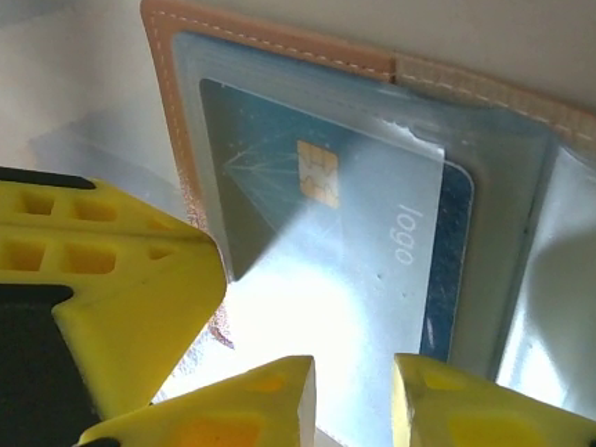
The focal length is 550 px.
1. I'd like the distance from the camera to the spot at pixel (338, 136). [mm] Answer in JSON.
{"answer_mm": 95}
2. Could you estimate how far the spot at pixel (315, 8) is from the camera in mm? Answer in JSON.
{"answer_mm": 88}
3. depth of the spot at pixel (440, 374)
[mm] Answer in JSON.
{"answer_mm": 81}
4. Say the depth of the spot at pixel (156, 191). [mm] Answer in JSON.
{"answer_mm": 166}
